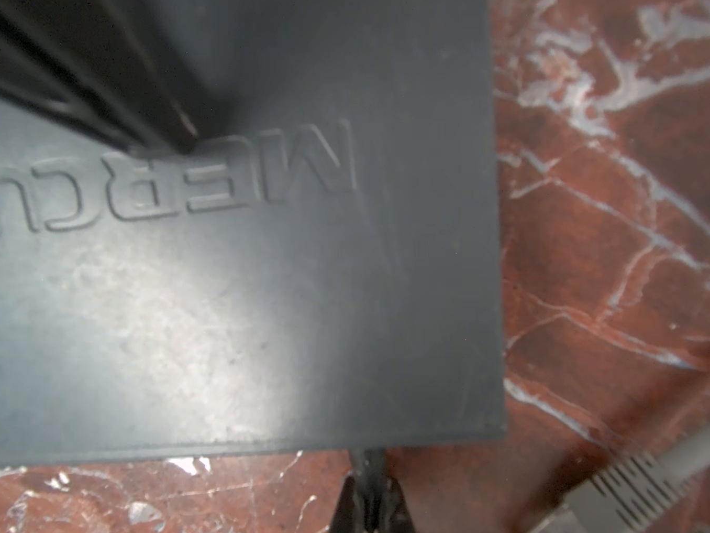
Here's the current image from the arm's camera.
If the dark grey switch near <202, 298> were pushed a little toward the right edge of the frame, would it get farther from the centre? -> no
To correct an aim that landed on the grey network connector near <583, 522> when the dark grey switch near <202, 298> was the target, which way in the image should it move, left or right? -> left
